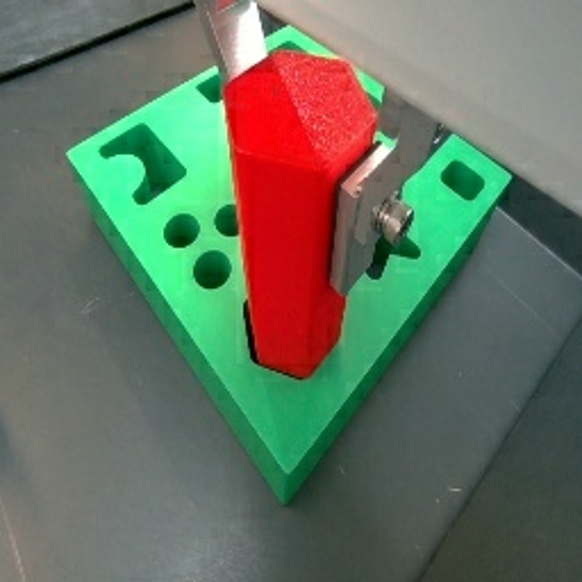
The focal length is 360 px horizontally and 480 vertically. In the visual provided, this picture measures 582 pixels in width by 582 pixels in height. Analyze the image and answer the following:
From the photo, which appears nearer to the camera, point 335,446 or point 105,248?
point 335,446

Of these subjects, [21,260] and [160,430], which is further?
[21,260]

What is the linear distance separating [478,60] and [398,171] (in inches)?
1.66

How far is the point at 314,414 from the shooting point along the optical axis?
0.17m

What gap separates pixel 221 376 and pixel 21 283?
0.19 meters

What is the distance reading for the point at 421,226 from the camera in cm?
23.0

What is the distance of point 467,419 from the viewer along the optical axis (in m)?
0.22

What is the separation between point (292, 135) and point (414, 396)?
0.17 meters

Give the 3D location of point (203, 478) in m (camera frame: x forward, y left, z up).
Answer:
(0.204, 0.047, -0.081)

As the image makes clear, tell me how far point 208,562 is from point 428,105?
7.46 inches

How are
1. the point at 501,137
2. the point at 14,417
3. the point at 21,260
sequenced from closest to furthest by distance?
the point at 501,137 < the point at 14,417 < the point at 21,260

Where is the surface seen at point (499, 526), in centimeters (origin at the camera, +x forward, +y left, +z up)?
(17.8, -10.9, -8.9)

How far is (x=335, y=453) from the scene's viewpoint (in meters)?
0.21

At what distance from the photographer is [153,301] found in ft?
0.76

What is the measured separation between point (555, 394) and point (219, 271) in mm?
217

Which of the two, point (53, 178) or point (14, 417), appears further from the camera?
point (53, 178)

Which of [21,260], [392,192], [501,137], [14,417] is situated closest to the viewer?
[501,137]

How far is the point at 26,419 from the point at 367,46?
245 millimetres

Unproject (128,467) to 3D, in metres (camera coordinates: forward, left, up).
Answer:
(0.205, 0.091, -0.077)

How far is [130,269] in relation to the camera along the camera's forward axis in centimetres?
24.9

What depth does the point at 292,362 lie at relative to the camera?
0.17 meters

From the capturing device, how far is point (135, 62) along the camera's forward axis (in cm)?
39.7

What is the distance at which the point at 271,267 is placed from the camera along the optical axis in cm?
13.7
